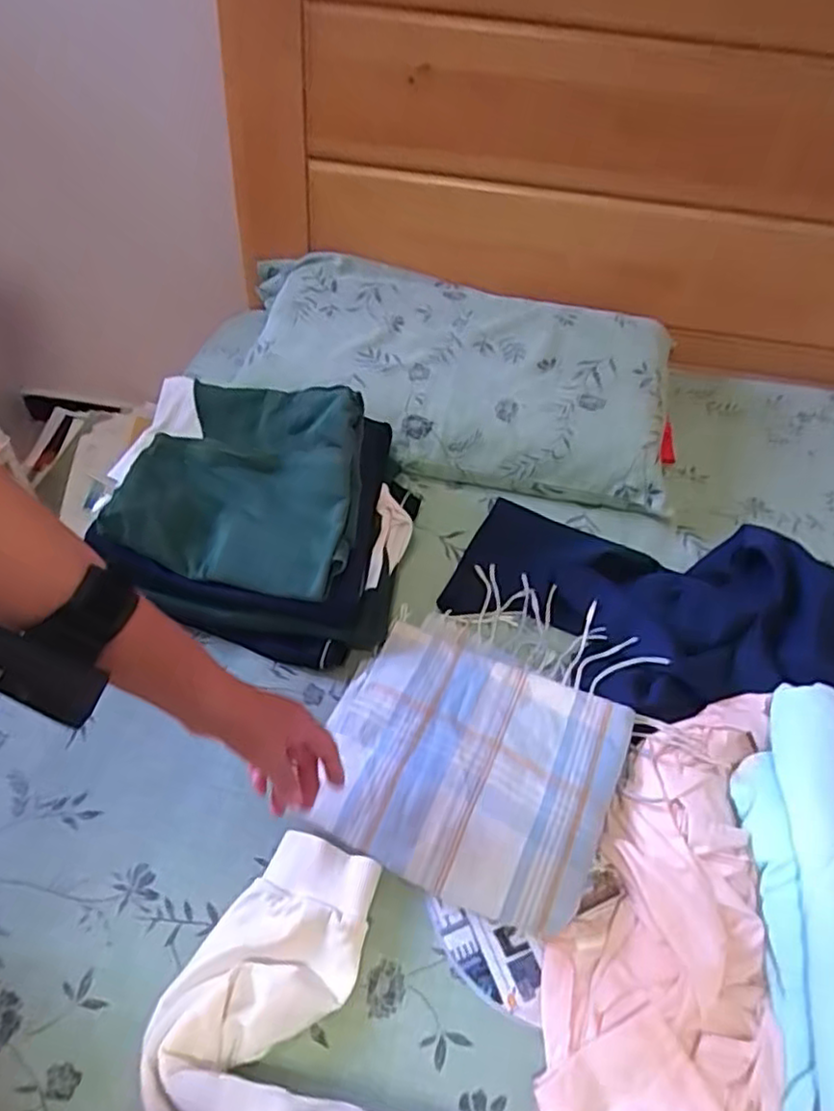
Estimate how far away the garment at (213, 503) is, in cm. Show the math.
Edges: (95, 518), (358, 516)
Physical size ≈ 28.2 cm
Size in pixels = sqrt((358 - 95)^2 + (518 - 516)^2) = 263 px
Focal length ≈ 670 px
Distance = focal length * physical size / size in pixels = 670 * 28.2 / 263 = 71.8 cm
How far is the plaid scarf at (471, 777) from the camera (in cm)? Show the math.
Edges: (551, 590), (440, 902)
Physical size ≈ 33.9 cm
Size in pixels = sqrt((551 - 440)^2 + (902 - 590)^2) = 331 px
Distance = focal length * physical size / size in pixels = 670 * 33.9 / 331 = 68.6 cm
